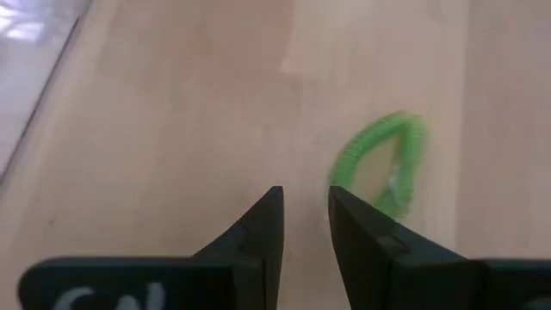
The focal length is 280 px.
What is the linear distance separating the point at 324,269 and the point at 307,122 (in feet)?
0.227

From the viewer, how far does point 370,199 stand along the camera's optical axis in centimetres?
13.1

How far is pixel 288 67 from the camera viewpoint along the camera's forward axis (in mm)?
146

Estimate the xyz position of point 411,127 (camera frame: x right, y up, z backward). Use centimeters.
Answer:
(7.0, 1.4, -14.0)

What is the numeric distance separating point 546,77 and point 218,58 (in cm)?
17.8

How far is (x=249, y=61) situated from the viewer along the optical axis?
146 millimetres

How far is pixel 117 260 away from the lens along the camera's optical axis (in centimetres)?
3.4

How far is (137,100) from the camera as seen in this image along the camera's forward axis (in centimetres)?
13.8

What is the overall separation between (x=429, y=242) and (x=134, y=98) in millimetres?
138

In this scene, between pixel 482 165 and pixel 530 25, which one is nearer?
pixel 482 165

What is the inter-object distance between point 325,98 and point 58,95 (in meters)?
0.133

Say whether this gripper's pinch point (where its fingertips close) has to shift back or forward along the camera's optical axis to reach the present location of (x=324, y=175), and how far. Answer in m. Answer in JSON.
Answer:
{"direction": "forward", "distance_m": 0.024}

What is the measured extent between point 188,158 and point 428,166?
0.116 meters

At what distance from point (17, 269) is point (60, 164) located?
4.7 cm

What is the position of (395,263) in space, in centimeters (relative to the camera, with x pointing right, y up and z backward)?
(2.5, -2.2, -5.7)

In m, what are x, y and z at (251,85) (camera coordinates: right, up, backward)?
(-0.011, 0.035, -0.143)

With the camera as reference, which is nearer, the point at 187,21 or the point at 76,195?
the point at 76,195

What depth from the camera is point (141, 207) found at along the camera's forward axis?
12.7 cm

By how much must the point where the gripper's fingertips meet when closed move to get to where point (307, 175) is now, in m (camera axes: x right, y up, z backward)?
(0.006, 0.009, -0.024)

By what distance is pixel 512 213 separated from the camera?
132 millimetres

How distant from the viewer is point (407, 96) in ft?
0.474

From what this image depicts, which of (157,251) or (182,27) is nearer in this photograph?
(157,251)

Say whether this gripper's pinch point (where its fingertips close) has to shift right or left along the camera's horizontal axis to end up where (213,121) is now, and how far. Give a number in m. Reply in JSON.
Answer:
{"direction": "left", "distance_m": 0.040}

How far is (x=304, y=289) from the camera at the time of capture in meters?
0.121

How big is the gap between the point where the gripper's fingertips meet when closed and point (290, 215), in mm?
21
